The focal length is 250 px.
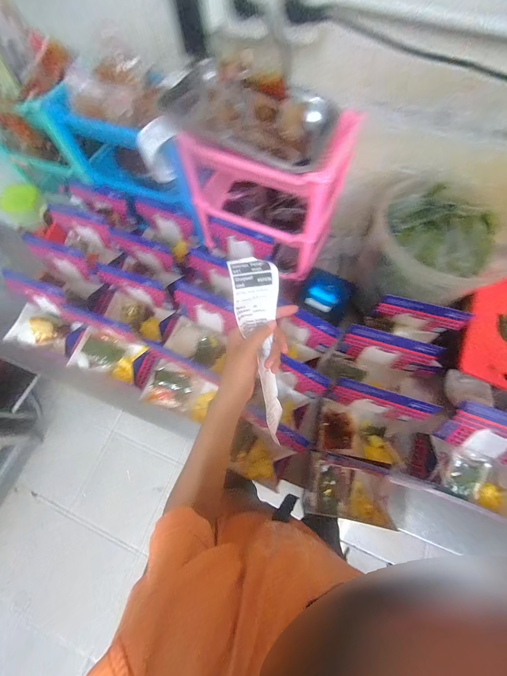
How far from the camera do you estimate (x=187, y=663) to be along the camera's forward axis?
0.444ft

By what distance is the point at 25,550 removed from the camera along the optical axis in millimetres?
1194

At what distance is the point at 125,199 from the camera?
0.675 meters

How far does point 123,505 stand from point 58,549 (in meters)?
0.387

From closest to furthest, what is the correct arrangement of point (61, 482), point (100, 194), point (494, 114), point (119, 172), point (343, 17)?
point (343, 17) → point (494, 114) → point (119, 172) → point (100, 194) → point (61, 482)

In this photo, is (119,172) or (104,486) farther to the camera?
(104,486)

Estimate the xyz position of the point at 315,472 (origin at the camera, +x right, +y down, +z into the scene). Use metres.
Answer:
(0.124, 0.272, 0.511)

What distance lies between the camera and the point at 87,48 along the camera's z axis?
577 millimetres

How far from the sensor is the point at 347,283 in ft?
2.026

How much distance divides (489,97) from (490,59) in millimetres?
50

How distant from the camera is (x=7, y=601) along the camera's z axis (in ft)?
3.726

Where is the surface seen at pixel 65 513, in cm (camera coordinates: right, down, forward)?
(-90.2, 84.4, 121.8)

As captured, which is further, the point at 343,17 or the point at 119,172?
the point at 119,172

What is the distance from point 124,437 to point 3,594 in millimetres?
785

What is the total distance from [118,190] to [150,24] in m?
0.319

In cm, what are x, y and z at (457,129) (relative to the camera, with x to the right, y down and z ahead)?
(36.9, -37.6, 45.6)

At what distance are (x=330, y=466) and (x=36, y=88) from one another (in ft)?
3.592

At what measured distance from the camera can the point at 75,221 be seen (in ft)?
2.202

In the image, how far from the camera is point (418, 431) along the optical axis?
52.8 centimetres

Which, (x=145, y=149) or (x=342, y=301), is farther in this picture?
(x=342, y=301)

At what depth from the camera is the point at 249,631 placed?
163mm

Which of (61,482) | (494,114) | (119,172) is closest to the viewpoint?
(494,114)

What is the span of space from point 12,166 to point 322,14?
0.863 m
